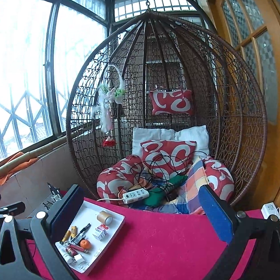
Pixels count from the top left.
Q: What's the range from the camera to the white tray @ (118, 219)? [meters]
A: about 0.512 meters
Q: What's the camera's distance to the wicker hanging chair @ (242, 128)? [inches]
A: about 22.6 inches
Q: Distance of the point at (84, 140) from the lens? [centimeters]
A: about 77.6 centimeters
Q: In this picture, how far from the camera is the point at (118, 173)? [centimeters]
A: about 73.5 centimeters
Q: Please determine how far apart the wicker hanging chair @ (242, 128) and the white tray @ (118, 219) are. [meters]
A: about 0.756 meters
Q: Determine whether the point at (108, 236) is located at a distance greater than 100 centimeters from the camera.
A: no
